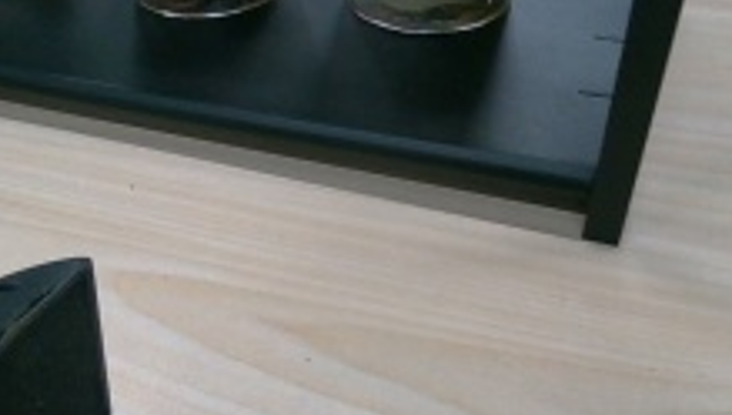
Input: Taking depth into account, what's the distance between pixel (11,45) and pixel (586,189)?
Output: 0.217 m
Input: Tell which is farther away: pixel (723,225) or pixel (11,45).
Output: Pixel (11,45)
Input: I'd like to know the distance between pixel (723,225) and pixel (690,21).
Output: 0.127 m
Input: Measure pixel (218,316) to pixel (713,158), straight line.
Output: 0.159 m
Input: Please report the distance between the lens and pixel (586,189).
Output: 0.195 m
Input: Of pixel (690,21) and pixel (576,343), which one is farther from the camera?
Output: Pixel (690,21)
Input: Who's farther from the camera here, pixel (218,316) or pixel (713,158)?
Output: Pixel (713,158)
